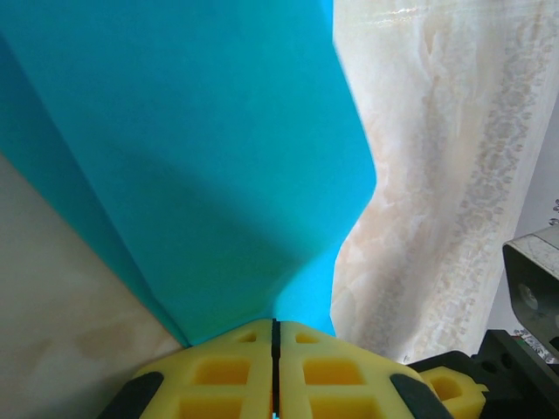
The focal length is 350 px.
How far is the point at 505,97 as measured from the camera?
0.254 meters

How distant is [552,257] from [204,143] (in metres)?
0.126

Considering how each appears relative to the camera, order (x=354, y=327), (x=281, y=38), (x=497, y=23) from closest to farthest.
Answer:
(x=281, y=38)
(x=354, y=327)
(x=497, y=23)

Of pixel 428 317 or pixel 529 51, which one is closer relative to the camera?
pixel 428 317

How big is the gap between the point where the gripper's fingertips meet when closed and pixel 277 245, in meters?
0.028

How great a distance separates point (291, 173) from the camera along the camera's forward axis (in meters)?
0.082

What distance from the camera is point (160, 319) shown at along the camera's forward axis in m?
0.068

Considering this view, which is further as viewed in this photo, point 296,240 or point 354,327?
point 354,327

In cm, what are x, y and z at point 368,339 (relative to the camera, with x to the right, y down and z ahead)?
(4.4, 5.9, 16.0)

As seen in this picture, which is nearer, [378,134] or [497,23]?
[378,134]

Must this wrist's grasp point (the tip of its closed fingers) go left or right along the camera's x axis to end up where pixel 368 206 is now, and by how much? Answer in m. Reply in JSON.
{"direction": "right", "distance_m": 0.034}

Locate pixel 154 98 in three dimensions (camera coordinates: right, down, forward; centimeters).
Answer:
(-1.9, -1.8, 5.3)

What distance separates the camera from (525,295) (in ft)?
0.452

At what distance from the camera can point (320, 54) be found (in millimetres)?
81

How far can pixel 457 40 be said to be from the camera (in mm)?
153

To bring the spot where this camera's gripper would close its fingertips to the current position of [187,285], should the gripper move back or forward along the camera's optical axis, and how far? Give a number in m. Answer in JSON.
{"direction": "back", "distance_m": 0.025}

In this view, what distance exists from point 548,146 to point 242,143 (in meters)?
0.716

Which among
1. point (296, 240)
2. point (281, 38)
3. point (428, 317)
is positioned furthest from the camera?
point (428, 317)

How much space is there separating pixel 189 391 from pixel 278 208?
0.042 m

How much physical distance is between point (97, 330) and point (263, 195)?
0.135ft

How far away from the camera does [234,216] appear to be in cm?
7.2

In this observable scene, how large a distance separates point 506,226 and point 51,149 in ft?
1.707

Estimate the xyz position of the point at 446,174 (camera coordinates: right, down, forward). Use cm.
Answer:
(9.6, -2.1, 19.0)

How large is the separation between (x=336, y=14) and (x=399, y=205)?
0.087 metres

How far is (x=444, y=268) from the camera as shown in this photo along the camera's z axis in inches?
9.35

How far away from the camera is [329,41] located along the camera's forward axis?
8.1cm

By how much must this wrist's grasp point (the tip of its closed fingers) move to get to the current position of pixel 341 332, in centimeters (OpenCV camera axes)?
(2.6, 1.3, 4.2)
